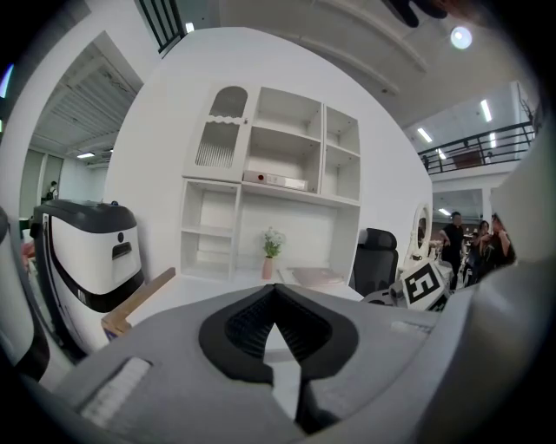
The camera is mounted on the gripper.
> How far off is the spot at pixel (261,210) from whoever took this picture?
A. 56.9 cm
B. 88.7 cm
B. 88.7 cm
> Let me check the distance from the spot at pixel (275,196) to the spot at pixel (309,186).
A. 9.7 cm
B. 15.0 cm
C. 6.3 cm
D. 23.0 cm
D. 23.0 cm
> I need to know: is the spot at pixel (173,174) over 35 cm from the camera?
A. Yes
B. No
A. Yes
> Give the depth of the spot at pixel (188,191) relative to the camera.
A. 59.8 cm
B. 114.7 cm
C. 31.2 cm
A. 59.8 cm
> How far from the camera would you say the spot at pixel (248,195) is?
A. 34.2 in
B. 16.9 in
A. 34.2 in
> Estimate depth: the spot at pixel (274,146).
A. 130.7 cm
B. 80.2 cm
B. 80.2 cm
